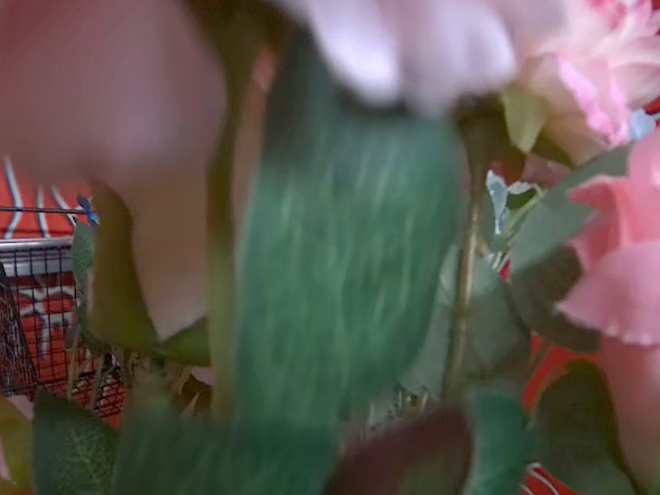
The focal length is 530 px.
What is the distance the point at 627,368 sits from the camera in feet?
0.269

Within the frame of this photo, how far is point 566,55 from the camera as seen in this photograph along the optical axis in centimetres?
11.0

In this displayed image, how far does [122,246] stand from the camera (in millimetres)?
86

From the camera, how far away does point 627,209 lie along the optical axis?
3.44 inches

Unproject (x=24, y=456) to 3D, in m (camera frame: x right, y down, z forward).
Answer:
(-0.100, 0.064, 0.159)

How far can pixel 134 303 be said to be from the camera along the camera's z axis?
0.291ft

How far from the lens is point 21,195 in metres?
0.495

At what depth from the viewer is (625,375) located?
83 mm

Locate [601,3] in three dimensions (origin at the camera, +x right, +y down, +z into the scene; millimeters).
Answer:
(50, -42, 107)

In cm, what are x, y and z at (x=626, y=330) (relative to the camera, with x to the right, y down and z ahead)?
(4.3, 1.2, 7.9)

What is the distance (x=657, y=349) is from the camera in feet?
0.256

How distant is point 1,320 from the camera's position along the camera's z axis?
0.484 meters
